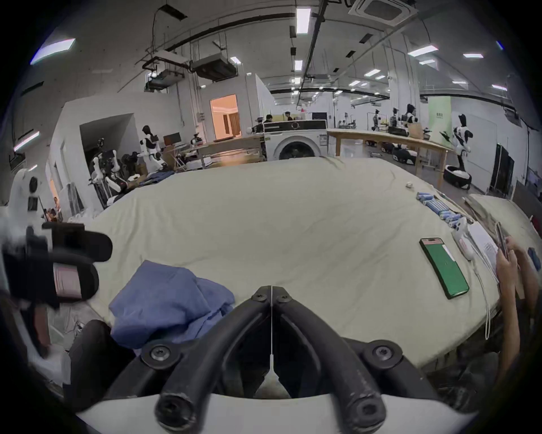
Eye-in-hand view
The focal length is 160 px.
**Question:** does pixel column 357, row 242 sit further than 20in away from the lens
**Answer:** nope

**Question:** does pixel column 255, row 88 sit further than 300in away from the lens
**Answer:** nope

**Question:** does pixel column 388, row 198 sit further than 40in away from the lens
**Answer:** nope

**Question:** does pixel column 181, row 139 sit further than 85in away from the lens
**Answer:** yep

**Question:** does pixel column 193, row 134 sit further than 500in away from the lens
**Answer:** nope

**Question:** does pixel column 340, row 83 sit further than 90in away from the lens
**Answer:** yep

